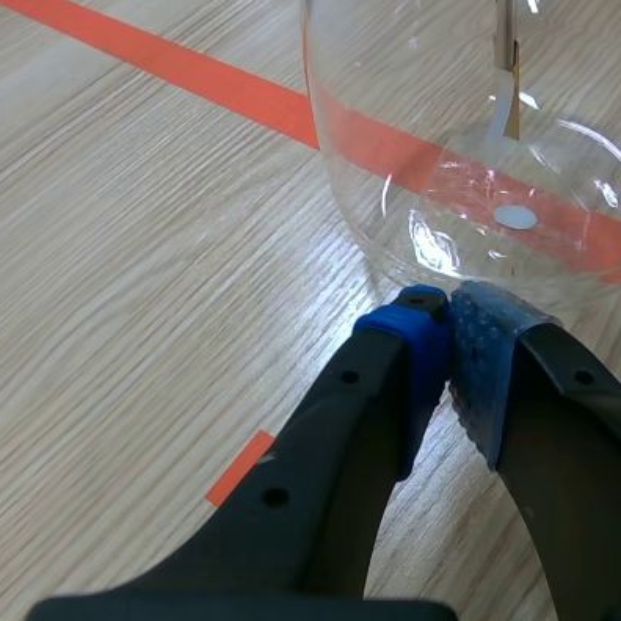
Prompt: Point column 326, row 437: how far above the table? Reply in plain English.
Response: It's 0.065 m up.

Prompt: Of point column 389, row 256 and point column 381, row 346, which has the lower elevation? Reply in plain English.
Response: It's point column 389, row 256.

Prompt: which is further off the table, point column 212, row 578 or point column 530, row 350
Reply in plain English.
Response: Point column 212, row 578 is higher.

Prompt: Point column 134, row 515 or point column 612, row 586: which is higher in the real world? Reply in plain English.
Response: Point column 612, row 586 is higher.

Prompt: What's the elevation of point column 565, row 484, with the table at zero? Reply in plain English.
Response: Its height is 0.044 m.

